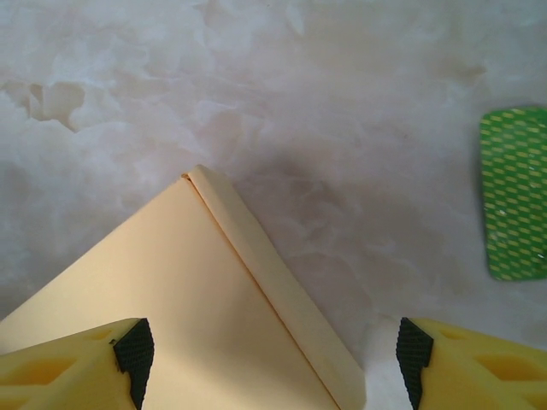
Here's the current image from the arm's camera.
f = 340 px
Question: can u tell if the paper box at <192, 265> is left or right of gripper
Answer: left

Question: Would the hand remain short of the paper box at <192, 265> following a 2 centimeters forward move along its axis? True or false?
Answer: true

